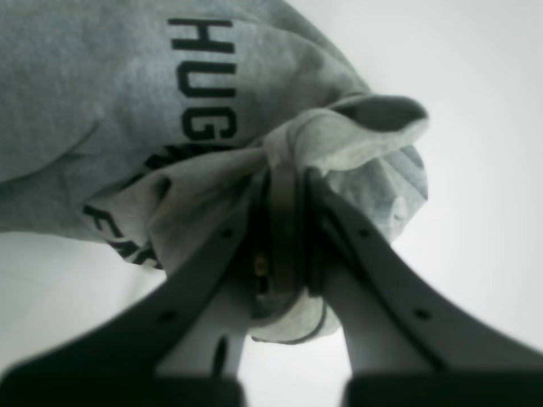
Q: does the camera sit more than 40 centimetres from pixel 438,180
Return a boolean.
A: False
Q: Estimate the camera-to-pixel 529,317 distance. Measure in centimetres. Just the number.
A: 29.0
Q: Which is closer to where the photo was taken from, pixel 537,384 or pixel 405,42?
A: pixel 537,384
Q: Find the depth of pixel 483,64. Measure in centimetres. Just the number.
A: 29.2
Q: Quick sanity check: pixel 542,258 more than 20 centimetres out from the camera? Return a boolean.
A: True
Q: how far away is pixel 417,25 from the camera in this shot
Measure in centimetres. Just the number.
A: 27.9
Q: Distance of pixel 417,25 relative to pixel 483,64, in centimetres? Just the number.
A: 8.1
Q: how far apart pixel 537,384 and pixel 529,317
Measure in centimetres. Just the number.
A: 35.6
